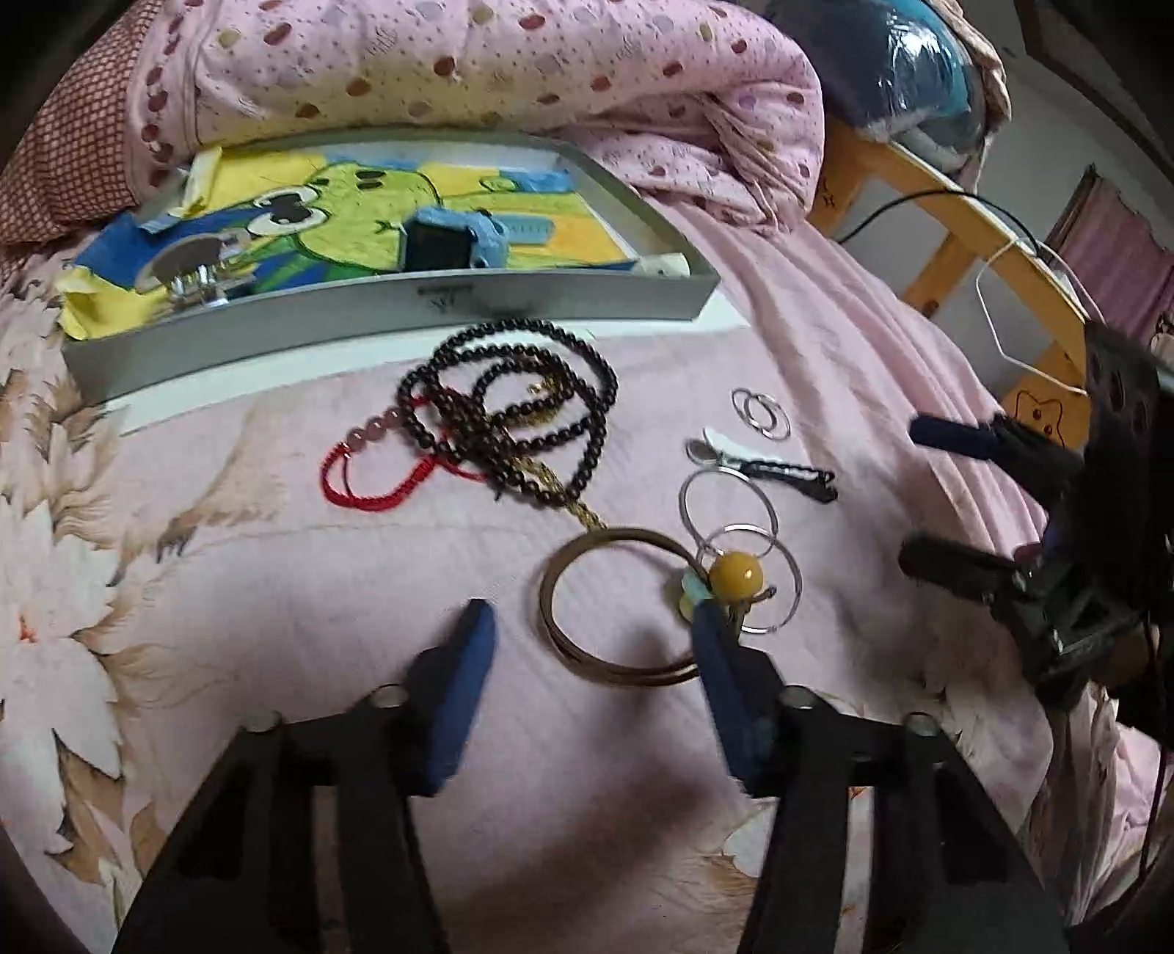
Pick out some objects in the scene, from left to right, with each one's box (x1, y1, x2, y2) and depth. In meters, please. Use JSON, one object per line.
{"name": "gray shallow box", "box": [64, 129, 718, 404], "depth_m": 0.219}
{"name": "red string bracelet", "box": [320, 407, 486, 512], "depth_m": 0.144}
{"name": "dark bead necklace", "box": [396, 318, 618, 507], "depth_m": 0.155}
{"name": "small silver ring", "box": [731, 387, 792, 443], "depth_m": 0.227}

